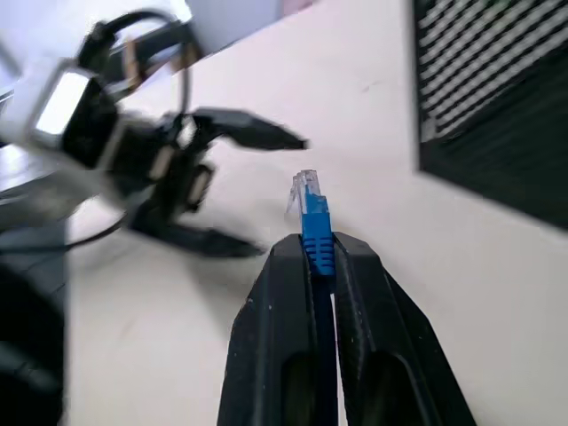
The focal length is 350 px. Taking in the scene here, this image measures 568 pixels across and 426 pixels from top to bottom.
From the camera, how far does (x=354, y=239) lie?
89 millimetres

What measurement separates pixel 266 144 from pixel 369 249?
13.5 cm

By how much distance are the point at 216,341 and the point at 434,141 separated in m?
0.205

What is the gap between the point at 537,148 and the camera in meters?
0.196

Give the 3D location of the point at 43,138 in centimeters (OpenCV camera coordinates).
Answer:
(-10.7, -3.4, 15.7)

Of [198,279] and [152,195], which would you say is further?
[198,279]

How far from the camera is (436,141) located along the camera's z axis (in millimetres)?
250

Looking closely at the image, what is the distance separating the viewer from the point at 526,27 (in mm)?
164

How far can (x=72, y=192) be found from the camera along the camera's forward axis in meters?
0.253

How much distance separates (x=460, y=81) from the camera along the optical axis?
0.677 ft

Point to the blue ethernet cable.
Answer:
(311,232)

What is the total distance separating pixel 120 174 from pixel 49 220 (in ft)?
0.371

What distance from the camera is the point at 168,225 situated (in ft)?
0.691

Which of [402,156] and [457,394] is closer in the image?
[457,394]

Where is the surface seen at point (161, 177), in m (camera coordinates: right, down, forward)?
(-0.067, -0.020, 0.200)

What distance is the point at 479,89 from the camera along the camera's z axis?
0.657 ft

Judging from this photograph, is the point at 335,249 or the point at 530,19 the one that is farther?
the point at 530,19
